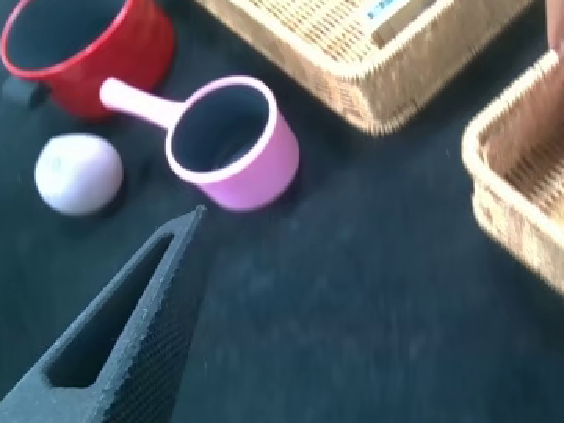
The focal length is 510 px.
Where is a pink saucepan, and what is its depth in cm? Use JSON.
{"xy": [231, 140], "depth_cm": 42.5}
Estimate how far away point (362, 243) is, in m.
0.355
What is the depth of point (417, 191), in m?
0.359
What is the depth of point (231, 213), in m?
0.396
